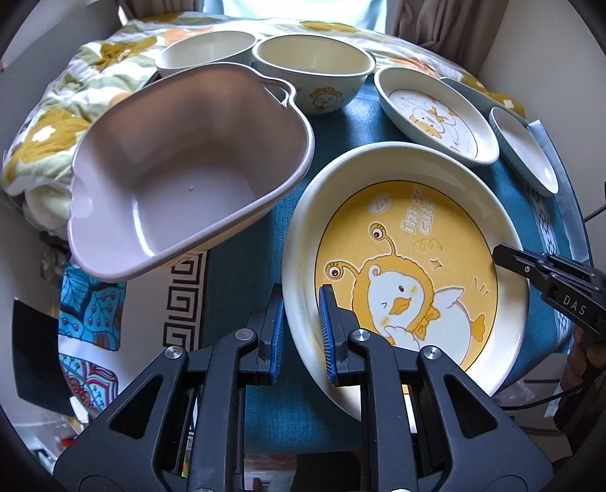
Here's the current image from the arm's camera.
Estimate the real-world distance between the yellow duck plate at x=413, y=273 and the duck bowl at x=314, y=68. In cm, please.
24.0 centimetres.
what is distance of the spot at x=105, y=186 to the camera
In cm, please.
12.8 centimetres.
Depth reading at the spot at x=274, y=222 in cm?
16.5 centimetres.
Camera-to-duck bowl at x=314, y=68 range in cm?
22.3 centimetres.
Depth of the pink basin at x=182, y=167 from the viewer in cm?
17.6 centimetres.
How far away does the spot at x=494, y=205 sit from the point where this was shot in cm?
14.7 centimetres.
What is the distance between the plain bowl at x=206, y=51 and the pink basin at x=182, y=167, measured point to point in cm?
17.9 centimetres.
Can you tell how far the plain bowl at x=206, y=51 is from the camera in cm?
21.1 centimetres.
